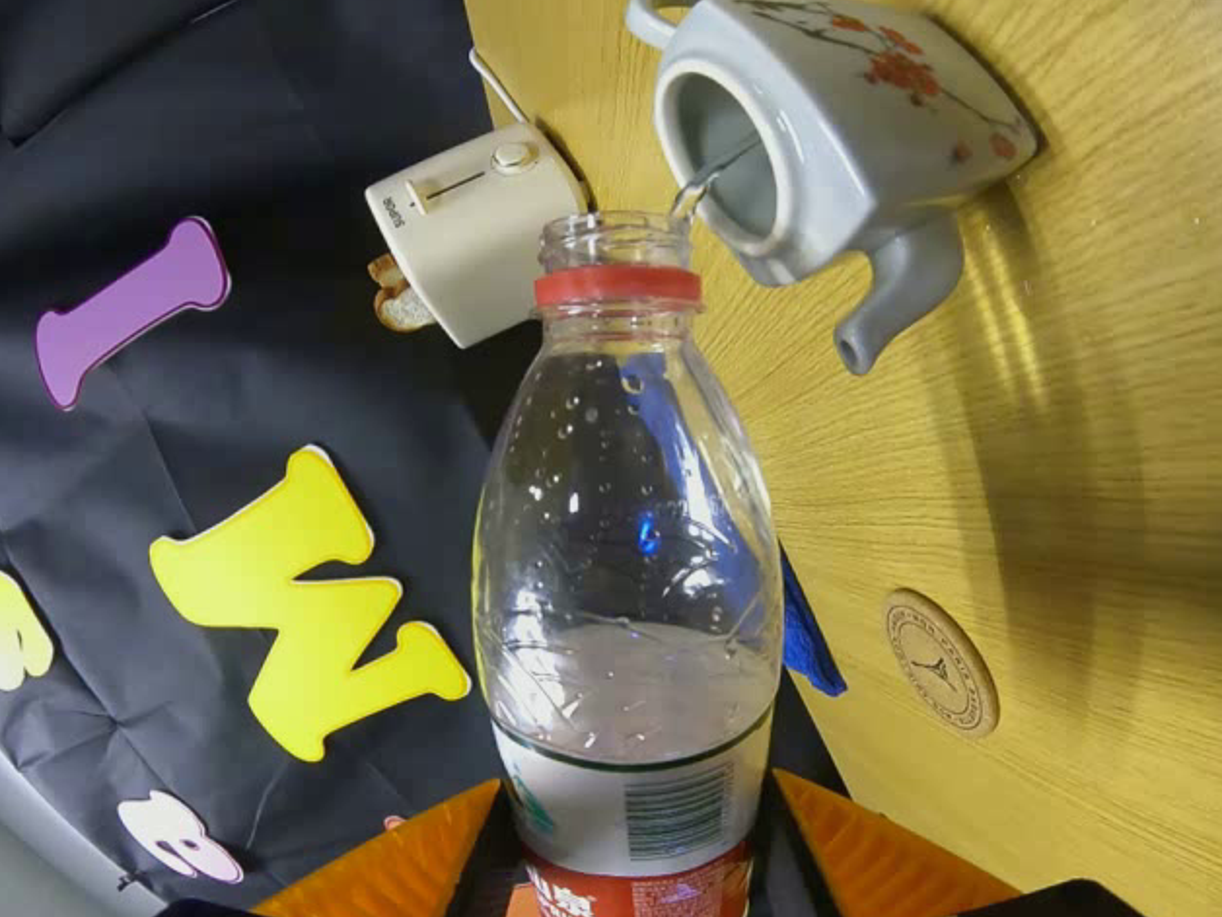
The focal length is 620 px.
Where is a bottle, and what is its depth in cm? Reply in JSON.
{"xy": [623, 530], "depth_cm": 9.5}
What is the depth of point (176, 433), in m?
0.522
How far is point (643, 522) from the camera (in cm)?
9.5
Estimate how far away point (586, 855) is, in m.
0.105
